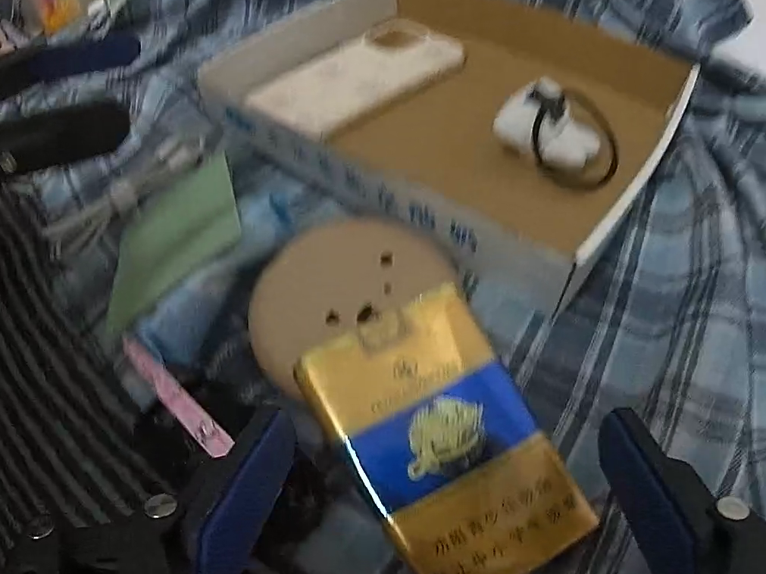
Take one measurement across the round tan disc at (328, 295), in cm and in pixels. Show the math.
Actual size ~ 7.8 cm
Opposite edges: (254, 350), (417, 231)
Size in pixels = sqrt((417 - 254)**2 + (350 - 231)**2) = 202 px
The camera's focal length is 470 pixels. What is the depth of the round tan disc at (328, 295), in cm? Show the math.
Depth = focal length * actual size / size in pixels = 470 * 7.8 / 202 = 18.1 cm
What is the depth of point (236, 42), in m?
0.287
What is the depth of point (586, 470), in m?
0.143
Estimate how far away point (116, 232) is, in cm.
21.4
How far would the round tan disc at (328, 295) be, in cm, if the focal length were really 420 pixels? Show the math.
Depth = focal length * actual size / size in pixels = 420 * 7.8 / 202 = 16.2 cm
